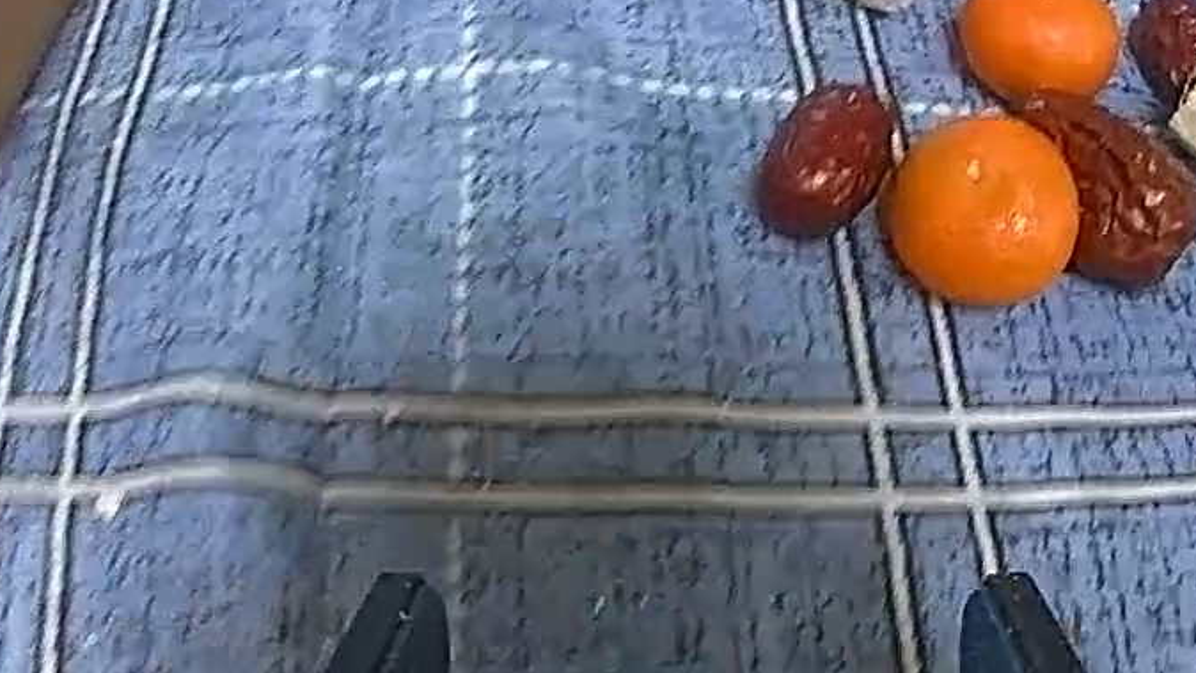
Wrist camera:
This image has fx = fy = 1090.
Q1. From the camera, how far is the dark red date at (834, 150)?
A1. 18.7 centimeters

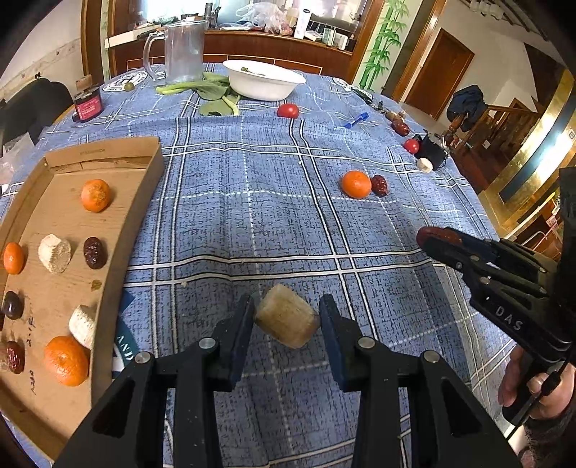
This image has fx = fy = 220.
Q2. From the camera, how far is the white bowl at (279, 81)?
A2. 28.1 centimeters

